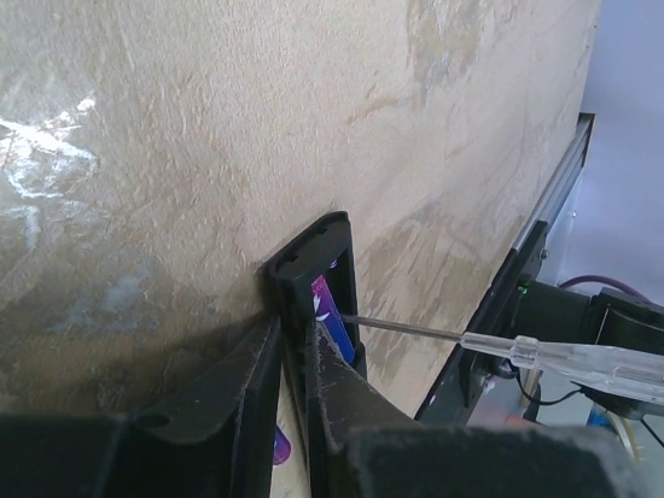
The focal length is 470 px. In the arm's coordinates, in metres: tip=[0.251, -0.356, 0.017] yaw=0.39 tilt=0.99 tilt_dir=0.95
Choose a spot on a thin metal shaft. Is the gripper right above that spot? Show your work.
Thin metal shaft: pixel (389, 326)
Where the gripper would land: (292, 329)
Offset right in the image ~ 0.055 m
Offset up in the image ~ -0.023 m
Image right, in the arm's axes = (cos(yaw), sin(yaw)) = (cos(0.39), sin(0.39)) = (0.925, 0.380)
Image up, in the arm's axes = (-sin(yaw), cos(yaw)) = (-0.380, 0.925)
Move = offset right * image right + offset up * image up = 0.055 * (0.925, 0.380) + (-0.023) * (-0.380, 0.925) = (0.060, 0.000) m
New position = tip + move = (0.251, -0.356) + (0.060, 0.000) = (0.311, -0.356) m
Distance to move = sqrt(0.060**2 + 0.000**2) = 0.060 m
Lined up (within 0.02 m)? 0.060 >= 0.02, so no
